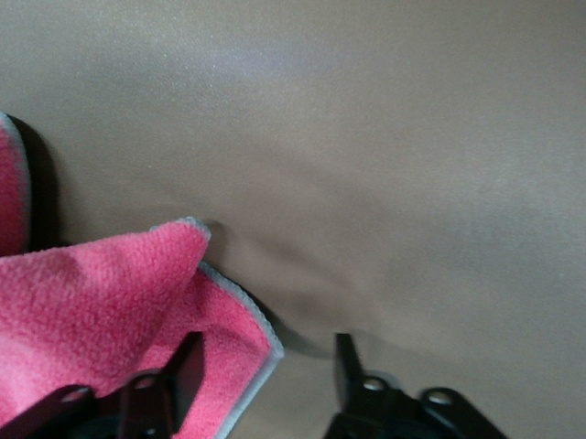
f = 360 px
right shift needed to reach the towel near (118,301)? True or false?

False

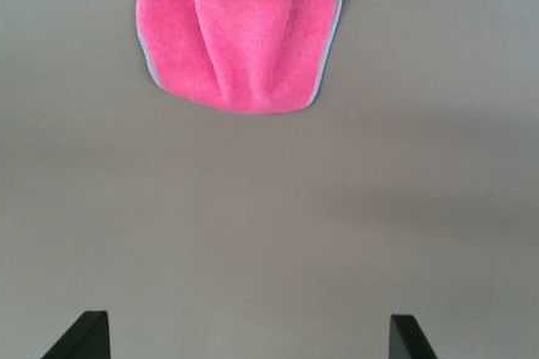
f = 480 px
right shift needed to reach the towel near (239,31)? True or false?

False

